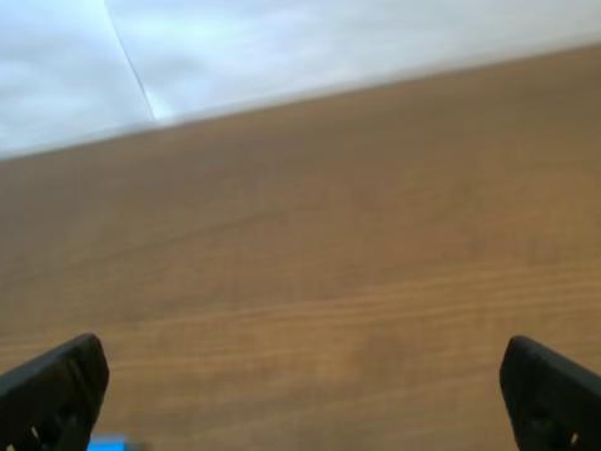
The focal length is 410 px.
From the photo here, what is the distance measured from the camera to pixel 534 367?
82 mm

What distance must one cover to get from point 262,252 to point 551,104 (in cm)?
37.7

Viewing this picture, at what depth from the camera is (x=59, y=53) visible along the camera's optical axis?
1.853 ft

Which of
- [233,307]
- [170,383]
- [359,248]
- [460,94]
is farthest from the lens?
[460,94]

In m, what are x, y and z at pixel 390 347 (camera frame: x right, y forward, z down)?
(0.060, 0.273, 0.082)

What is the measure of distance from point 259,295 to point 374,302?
92mm

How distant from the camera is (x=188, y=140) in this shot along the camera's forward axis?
22.72 inches

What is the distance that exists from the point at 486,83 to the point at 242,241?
39.5 centimetres

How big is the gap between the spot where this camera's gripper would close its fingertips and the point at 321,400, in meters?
0.17

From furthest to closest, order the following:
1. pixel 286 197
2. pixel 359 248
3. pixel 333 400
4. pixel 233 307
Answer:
pixel 286 197 → pixel 359 248 → pixel 233 307 → pixel 333 400

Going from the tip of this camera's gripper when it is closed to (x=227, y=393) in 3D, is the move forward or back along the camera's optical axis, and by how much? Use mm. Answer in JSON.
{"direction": "forward", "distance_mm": 169}

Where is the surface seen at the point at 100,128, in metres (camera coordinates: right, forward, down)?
(-0.312, 0.640, -0.151)

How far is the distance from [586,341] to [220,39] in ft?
1.75

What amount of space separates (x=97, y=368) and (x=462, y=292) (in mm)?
260

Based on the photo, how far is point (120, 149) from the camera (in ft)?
1.96

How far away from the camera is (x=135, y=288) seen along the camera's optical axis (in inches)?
14.40

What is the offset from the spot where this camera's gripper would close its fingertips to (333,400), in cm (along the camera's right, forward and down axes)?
(2.0, 15.3, 7.7)

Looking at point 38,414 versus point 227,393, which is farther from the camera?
point 227,393

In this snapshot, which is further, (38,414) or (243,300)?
(243,300)

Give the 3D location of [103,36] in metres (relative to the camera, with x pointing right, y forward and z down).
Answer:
(-0.266, 0.553, -0.254)

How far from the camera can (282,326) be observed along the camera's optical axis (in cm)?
30.4

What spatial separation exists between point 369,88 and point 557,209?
33.9cm

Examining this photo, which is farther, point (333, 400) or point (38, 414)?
point (333, 400)

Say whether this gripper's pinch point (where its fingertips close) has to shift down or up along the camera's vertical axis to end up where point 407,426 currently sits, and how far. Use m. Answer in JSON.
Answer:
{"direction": "down", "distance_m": 0.083}

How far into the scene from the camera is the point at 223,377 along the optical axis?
0.912 feet

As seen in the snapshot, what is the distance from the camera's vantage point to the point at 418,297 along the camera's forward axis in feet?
0.99

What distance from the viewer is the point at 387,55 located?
23.01 inches
